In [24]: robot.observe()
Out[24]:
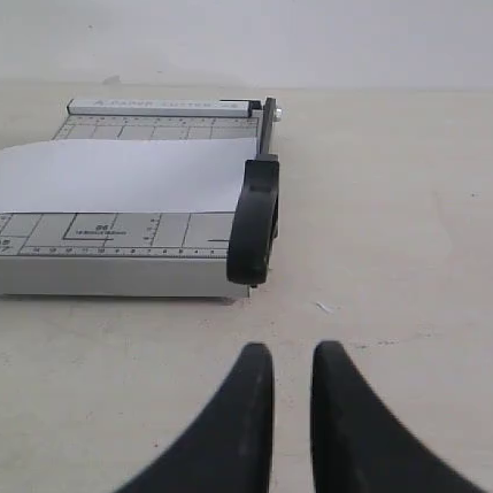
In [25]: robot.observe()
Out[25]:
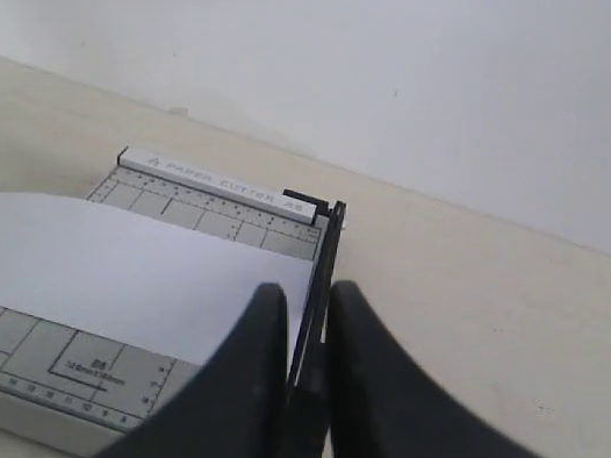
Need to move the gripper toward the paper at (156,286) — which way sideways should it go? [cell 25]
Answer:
Left
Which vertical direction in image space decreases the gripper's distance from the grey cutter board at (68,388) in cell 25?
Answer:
Down
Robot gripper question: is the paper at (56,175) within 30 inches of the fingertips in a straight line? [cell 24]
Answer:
Yes
